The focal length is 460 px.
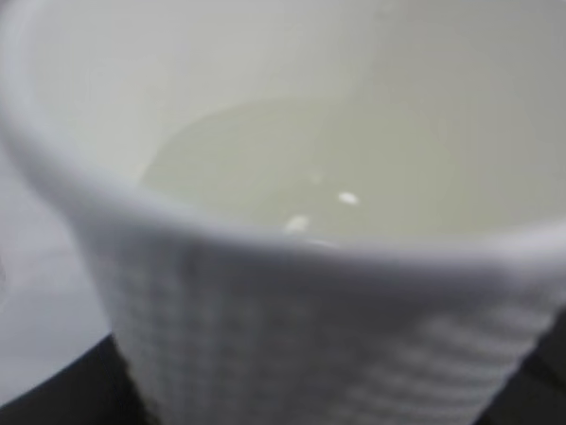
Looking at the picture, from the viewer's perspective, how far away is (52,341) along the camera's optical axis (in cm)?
35.4

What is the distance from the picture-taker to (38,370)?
1.099ft

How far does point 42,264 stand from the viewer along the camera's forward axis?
41.7 centimetres

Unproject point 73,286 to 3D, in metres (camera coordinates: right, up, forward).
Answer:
(-0.178, -0.062, 0.398)

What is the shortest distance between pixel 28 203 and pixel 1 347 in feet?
0.605

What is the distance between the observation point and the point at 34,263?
1.370 feet

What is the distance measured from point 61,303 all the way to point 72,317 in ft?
0.067

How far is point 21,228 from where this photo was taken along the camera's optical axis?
0.454m

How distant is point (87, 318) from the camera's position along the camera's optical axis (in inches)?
14.58

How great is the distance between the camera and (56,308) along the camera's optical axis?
37.9cm

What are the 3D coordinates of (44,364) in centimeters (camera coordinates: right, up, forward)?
(-17.1, -10.9, 33.8)

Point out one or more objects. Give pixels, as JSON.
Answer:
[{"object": "paper cup", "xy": [335, 295]}]

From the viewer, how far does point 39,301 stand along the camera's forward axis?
38.4 cm
